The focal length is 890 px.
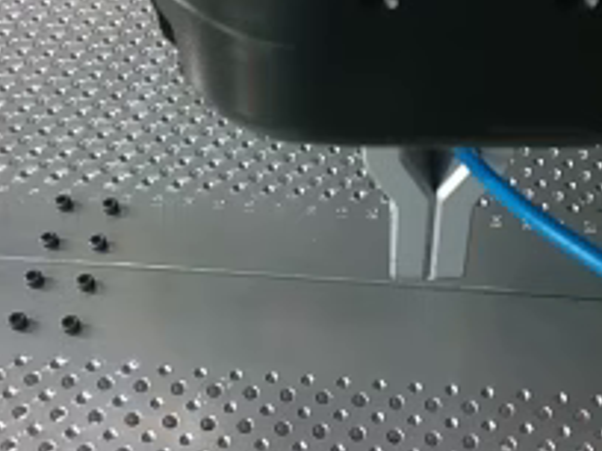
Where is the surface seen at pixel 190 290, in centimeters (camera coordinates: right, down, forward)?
(-6.6, 3.9, 54.1)

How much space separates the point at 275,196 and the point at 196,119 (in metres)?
0.094

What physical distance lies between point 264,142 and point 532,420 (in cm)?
26.1

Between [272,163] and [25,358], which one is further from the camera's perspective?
[272,163]

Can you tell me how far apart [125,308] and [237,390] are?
8.8cm

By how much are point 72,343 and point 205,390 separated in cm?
8.4

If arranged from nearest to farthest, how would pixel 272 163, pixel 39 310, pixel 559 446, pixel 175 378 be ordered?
1. pixel 559 446
2. pixel 175 378
3. pixel 39 310
4. pixel 272 163

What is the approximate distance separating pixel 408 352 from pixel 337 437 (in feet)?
0.217

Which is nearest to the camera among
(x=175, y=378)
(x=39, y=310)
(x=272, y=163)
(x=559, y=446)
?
(x=559, y=446)

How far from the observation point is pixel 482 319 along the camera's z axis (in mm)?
520

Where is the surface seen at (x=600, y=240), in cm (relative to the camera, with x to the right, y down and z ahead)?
(18.9, 0.9, 55.5)

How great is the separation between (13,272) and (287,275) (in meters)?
0.164

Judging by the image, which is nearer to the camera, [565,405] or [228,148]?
[565,405]

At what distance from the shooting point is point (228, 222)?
574 millimetres

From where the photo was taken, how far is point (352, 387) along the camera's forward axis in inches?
19.48

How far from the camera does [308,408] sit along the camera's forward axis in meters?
0.488

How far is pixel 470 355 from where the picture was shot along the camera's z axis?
505mm

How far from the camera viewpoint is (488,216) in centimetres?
57.1

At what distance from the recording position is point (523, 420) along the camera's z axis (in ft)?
1.570

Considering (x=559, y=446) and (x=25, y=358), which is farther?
(x=25, y=358)

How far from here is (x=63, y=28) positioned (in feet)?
2.310

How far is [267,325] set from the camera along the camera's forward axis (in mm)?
523

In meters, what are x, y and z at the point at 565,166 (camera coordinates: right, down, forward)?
(0.179, -0.040, 0.597)
